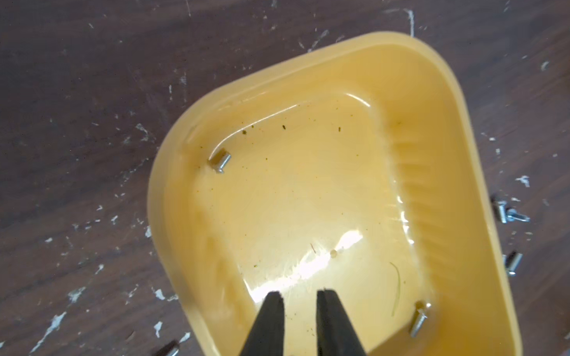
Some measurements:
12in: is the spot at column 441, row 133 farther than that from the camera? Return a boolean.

False

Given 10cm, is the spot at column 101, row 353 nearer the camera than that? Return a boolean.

False

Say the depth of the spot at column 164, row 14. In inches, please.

Approximately 6.0in.

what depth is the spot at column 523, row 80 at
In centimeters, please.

Approximately 22.8cm.

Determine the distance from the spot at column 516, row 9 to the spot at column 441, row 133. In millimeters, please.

Approximately 172mm.

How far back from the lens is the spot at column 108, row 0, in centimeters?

Approximately 14.5cm.

